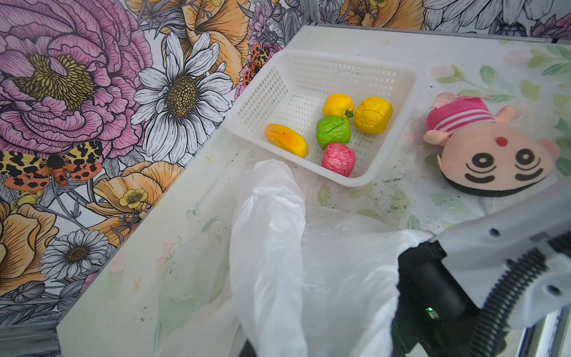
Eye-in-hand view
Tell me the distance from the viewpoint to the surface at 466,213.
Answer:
33.6 cm, roughly.
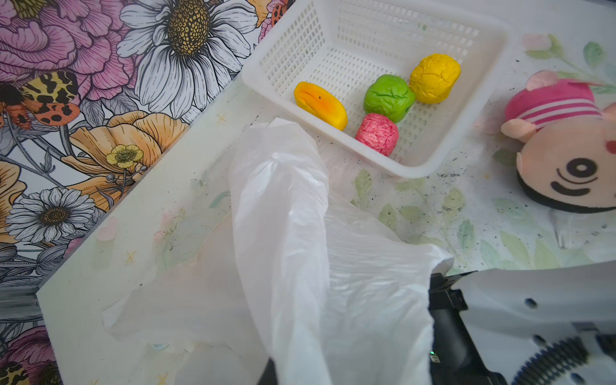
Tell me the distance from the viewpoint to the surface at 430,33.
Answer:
36.4 cm, roughly.
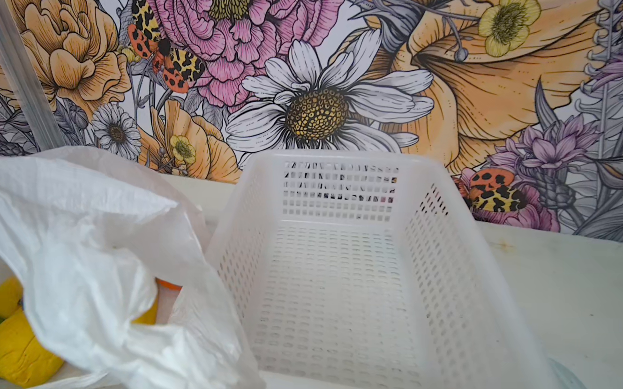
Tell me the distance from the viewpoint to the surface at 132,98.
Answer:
61.2 cm, roughly.
